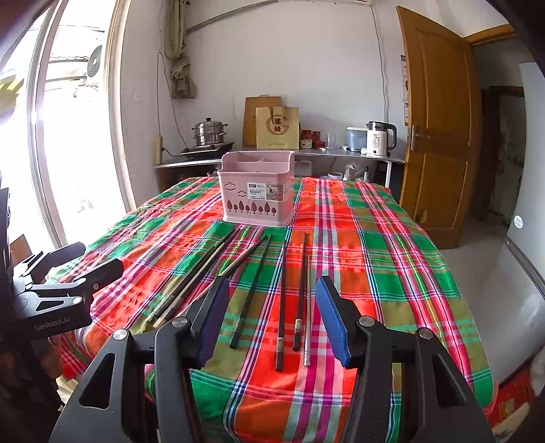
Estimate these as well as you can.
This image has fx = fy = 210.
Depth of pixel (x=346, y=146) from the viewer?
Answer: 1.48 metres
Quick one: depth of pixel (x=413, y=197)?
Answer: 1.25 metres
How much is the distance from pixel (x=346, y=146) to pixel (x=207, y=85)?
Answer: 1.34 metres
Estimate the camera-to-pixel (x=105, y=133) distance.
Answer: 1.02 metres
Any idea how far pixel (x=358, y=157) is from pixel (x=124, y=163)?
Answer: 1.59 metres
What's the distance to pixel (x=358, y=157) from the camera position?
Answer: 1.20 metres
